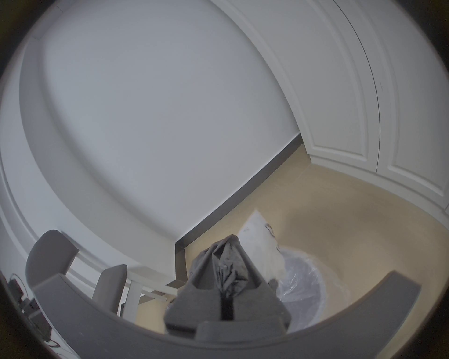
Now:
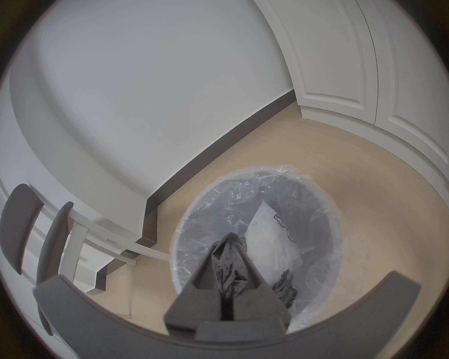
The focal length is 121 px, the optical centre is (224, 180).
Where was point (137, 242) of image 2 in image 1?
[169, 284]
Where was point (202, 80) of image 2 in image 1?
[222, 140]
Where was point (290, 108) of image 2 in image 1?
[299, 152]
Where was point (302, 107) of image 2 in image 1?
[311, 156]
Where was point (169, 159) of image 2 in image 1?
[195, 209]
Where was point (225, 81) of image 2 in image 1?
[241, 139]
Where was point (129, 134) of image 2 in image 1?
[160, 190]
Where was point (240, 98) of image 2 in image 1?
[255, 152]
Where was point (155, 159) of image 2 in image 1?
[183, 210]
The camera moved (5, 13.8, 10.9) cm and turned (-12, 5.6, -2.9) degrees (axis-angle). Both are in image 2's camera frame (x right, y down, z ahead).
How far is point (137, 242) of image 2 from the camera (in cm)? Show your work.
Match in image 1: (169, 284)
Lens distortion: too large to triangulate
Depth ≈ 49.3 cm
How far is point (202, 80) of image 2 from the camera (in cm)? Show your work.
Match in image 1: (222, 140)
Lens distortion: too large to triangulate
Depth ≈ 49.1 cm
